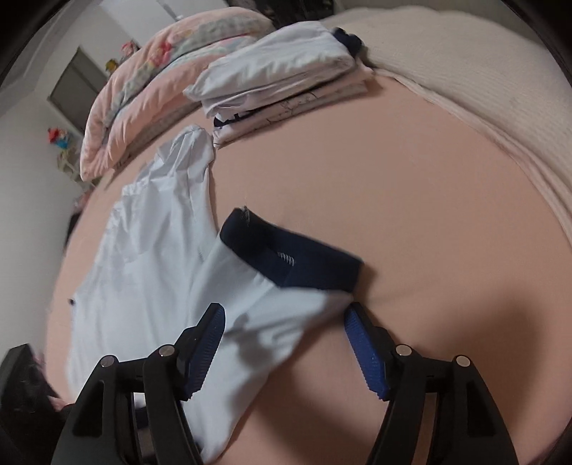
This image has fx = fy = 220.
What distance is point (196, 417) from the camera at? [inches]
About 5 inches.
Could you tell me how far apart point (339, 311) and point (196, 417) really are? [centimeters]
About 13 centimeters.
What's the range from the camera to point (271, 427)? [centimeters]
About 11 centimeters.
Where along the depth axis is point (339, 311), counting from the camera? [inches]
About 5 inches.
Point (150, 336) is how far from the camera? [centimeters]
About 18 centimeters.
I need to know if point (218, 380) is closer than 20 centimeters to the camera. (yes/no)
Yes.
